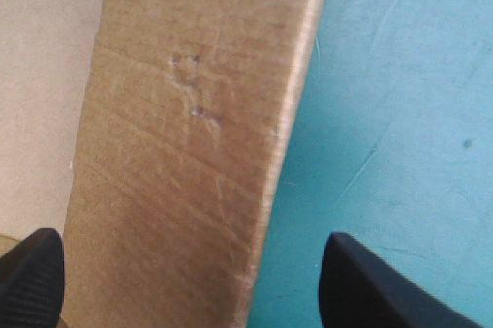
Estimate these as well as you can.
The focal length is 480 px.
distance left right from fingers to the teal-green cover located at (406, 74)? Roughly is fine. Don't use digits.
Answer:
right by nine centimetres
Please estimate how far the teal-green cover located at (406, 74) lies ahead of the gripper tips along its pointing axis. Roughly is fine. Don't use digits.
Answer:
ten centimetres
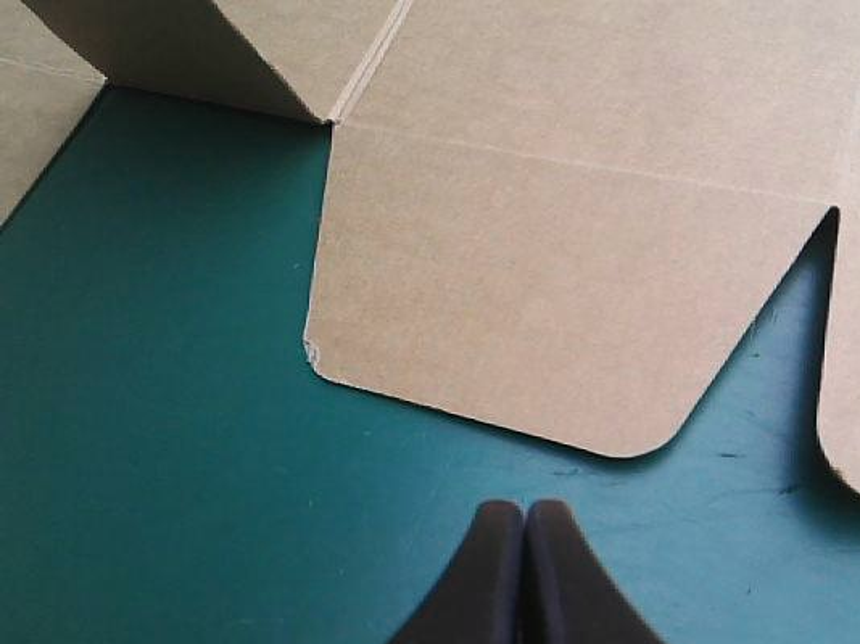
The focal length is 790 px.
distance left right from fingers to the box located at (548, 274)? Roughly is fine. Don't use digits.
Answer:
right by one centimetre
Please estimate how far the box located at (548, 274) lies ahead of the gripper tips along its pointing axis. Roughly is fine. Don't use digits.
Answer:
fifteen centimetres
